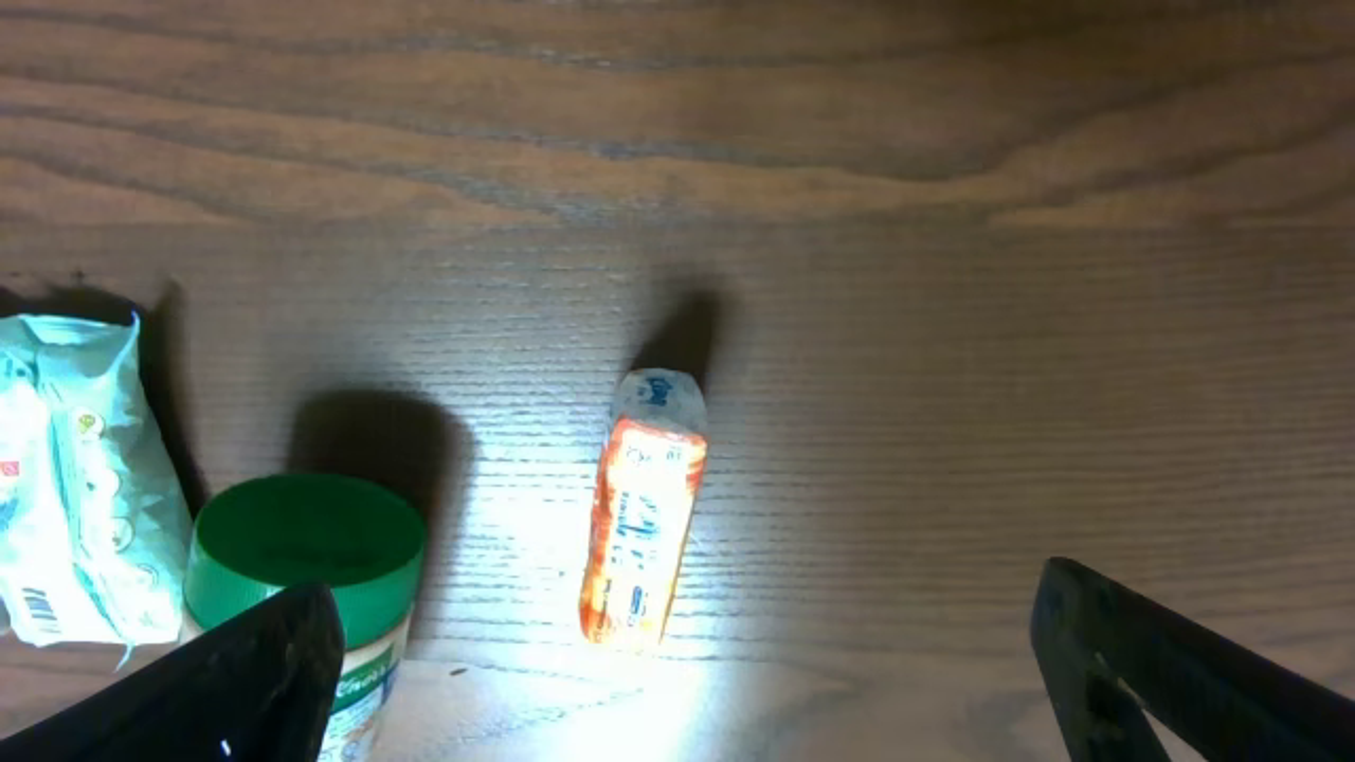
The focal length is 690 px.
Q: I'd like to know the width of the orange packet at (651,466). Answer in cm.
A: 2.7 cm.
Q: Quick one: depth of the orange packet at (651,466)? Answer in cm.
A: 18.6 cm.
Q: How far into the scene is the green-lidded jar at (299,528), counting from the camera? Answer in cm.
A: 21.1 cm.
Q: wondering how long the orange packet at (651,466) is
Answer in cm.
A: 8.4 cm.
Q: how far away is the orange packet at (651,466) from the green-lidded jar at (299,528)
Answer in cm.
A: 11.4 cm.
